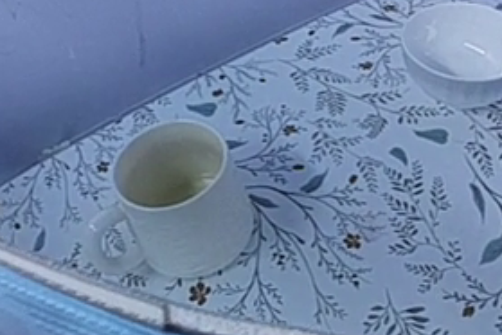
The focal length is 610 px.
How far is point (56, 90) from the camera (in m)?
0.609
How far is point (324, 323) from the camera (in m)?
0.441
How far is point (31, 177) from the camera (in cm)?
56.3
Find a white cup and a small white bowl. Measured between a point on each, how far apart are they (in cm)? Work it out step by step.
White cup: at (182, 206), depth ≈ 41.2 cm
Small white bowl: at (466, 49), depth ≈ 57.5 cm
Offset across the image ≈ 27.8 cm
Depth offset = 57.5 - 41.2 = 16.3 cm
Total distance = sqrt(offset across the image^2 + depth offset^2) = sqrt(27.8^2 + 16.3^2) = 32.2 cm
